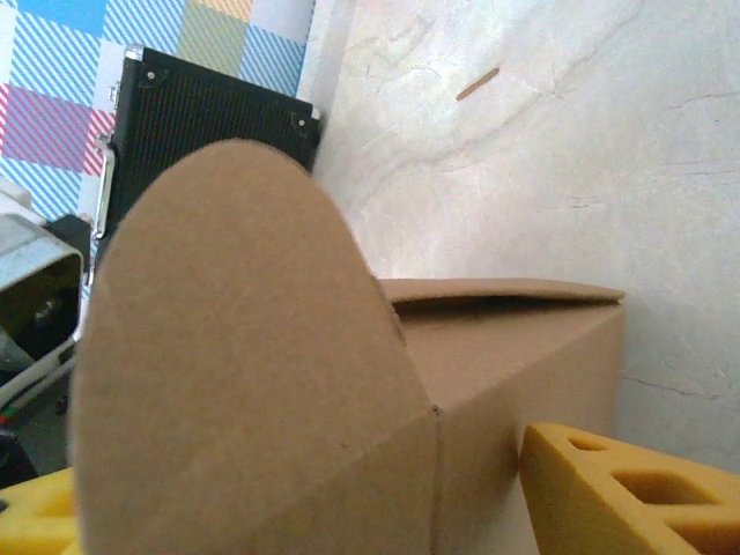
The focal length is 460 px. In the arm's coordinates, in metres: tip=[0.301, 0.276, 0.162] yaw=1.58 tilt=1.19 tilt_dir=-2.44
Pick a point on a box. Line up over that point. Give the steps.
Box: at (509, 360)
Where the gripper would land: (712, 441)
Gap right in the picture ≈ 0.014 m (measured in the arm's xy plane; from this camera angle, the point appears left of the landing spot)
Gap up in the picture ≈ 0.019 m
Picture right, in the arm's axes = (cos(yaw), sin(yaw)) = (cos(1.58), sin(1.58)) = (-0.009, 1.000)
Picture up, in the arm's axes = (-sin(yaw), cos(yaw)) = (-1.000, -0.009)
Move = gap right × picture right + gap up × picture up = 0.014 × (-0.009, 1.000) + 0.019 × (-1.000, -0.009) = (-0.019, 0.014) m
Target = tip + move = (0.301, 0.276) + (-0.019, 0.014) = (0.282, 0.290) m
Distance to move = √((-0.019)² + 0.014²) = 0.024 m
Lined up before moving (within 0.02 m)? 0.024 ≥ 0.02, so no
